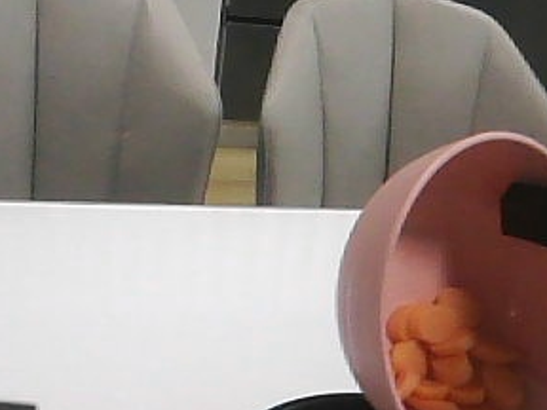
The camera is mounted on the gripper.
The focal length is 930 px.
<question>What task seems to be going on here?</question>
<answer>A pink container of orange slices is being tipped, apparently to pour them into something dark below.</answer>
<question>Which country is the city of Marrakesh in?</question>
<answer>Marrakesh is in Morocco.</answer>
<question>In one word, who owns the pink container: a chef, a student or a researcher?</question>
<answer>Unknown</answer>
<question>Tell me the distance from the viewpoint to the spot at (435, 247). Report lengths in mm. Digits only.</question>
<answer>418</answer>
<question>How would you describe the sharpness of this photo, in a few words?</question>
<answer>Slightly soft and grainy.</answer>
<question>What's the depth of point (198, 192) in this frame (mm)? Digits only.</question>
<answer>1301</answer>
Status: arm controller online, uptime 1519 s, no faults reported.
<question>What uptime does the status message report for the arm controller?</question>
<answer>The arm controller's reported uptime is 1519 s.</answer>
